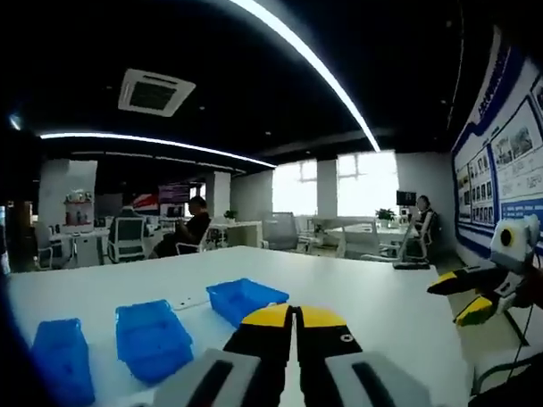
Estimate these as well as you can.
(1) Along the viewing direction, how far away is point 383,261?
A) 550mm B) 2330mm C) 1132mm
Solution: C)
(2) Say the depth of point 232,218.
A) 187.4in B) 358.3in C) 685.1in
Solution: A)
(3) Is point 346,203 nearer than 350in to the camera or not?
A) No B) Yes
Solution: B)
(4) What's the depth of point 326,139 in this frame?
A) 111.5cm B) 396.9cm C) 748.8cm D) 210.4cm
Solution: B)
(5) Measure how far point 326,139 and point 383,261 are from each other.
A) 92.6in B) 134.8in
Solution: B)
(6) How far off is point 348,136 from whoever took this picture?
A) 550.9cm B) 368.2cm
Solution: B)
